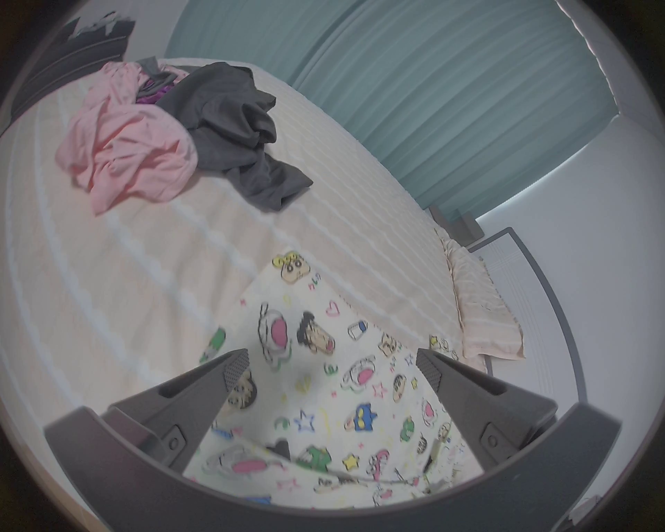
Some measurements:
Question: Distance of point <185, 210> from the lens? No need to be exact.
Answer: 7 inches.

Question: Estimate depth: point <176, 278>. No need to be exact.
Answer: 6 inches.

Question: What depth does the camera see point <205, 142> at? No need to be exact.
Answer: 8 inches.

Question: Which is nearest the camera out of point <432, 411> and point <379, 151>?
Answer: Point <432, 411>.

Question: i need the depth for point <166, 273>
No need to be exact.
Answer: 6 inches.

